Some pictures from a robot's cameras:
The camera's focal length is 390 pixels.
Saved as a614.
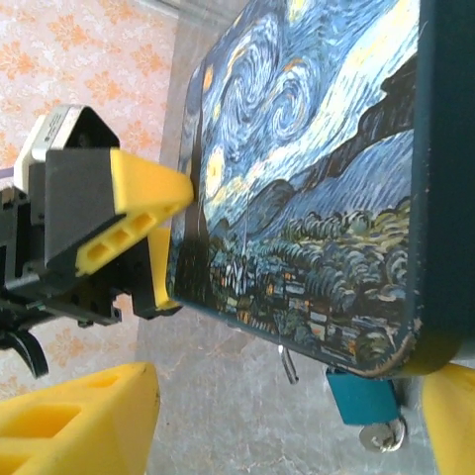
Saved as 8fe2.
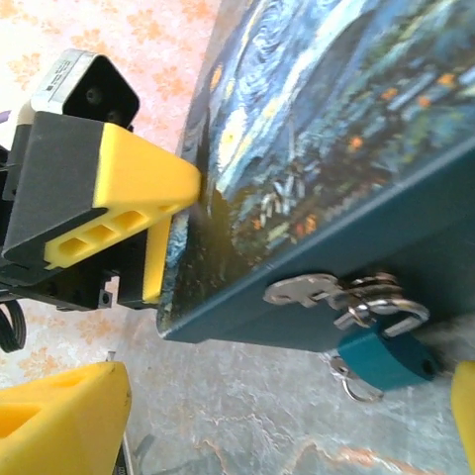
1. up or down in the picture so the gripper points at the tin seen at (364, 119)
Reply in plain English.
I'd say up.
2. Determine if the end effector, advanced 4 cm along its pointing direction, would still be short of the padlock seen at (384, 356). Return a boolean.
false
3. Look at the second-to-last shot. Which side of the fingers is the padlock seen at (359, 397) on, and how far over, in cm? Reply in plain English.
It comes to 2.8 cm to the right.
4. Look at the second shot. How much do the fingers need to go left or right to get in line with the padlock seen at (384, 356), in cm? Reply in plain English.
That's 2.9 cm to the right.
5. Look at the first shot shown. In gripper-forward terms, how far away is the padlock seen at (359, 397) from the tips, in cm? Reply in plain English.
Close to 4.1 cm.
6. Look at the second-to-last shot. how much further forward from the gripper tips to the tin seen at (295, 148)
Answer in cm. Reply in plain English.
Approx. 4.1 cm.
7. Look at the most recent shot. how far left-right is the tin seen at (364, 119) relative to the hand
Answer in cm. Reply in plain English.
1.4 cm to the right, approximately.
